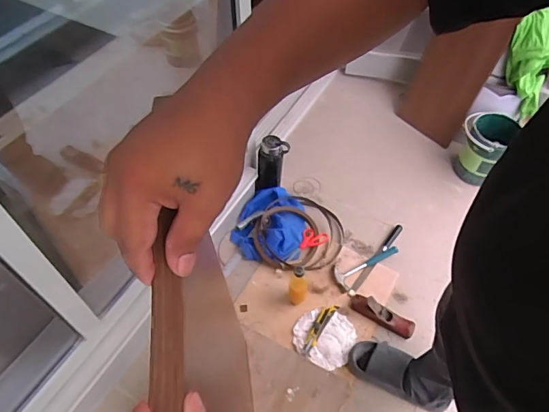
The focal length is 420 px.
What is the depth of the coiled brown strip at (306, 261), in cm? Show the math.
Edge pixels: (244, 224), (342, 224)
True span across the view: about 33.1 cm
Apparent span = 342 - 244 = 98 px
Depth = focal length * true span / apparent span = 420 * 33.1 / 98 = 141.9 cm
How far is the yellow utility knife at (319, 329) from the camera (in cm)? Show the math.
Edge pixels: (332, 305), (301, 353)
True span across the view: about 17.0 cm
Apparent span = sqrt((332 - 301)^2 + (353 - 305)^2) = 57 px
Depth = focal length * true span / apparent span = 420 * 17.0 / 57 = 125.3 cm
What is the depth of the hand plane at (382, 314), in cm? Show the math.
Edge pixels: (350, 296), (413, 332)
True span across the view: about 22.0 cm
Apparent span = sqrt((413 - 350)^2 + (332 - 296)^2) = 73 px
Depth = focal length * true span / apparent span = 420 * 22.0 / 73 = 126.6 cm
